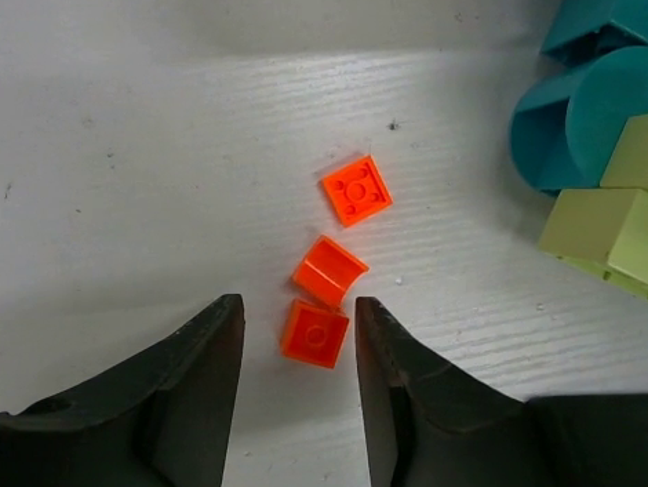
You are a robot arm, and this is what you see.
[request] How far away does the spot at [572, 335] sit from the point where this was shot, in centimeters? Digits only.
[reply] 17.2
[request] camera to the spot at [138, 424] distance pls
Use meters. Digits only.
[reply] 0.067
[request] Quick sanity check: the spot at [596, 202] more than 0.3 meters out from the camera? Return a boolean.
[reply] false
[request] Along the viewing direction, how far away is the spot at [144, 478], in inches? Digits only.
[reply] 2.6
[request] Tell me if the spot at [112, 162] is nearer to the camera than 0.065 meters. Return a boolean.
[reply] false
